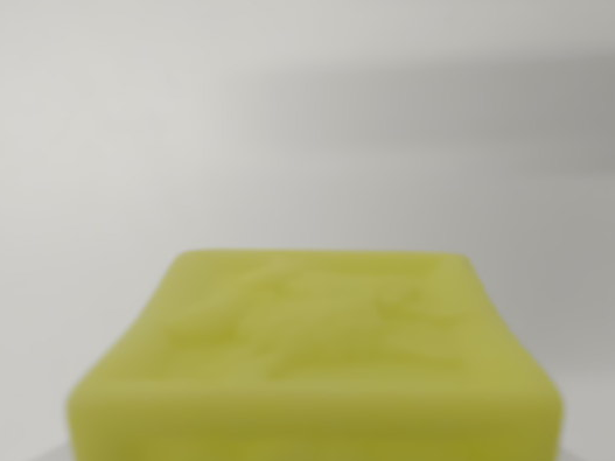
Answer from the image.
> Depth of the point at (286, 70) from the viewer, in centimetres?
Maybe 33.6 centimetres.
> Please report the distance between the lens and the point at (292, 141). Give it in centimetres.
Looks like 34.7 centimetres.
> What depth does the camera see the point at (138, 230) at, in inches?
The point at (138, 230) sits about 14.4 inches away.
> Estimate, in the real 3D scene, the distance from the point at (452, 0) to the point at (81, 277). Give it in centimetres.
Looks like 27.3 centimetres.
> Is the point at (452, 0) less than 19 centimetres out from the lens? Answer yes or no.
no
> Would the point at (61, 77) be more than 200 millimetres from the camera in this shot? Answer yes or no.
yes
